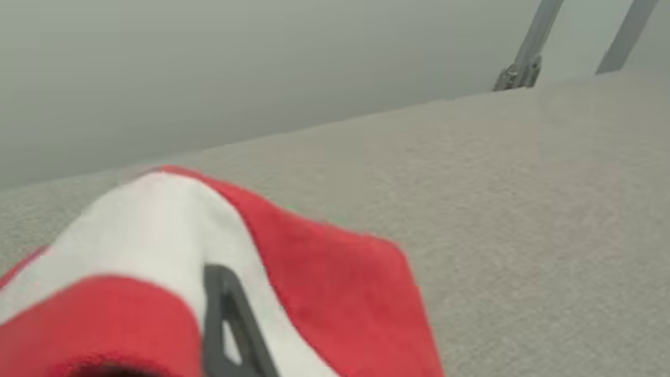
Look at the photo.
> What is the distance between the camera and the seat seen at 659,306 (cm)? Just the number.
33.3
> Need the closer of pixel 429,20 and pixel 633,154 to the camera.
pixel 633,154
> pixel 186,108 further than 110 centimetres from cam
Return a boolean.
False
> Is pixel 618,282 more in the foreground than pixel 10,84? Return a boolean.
True
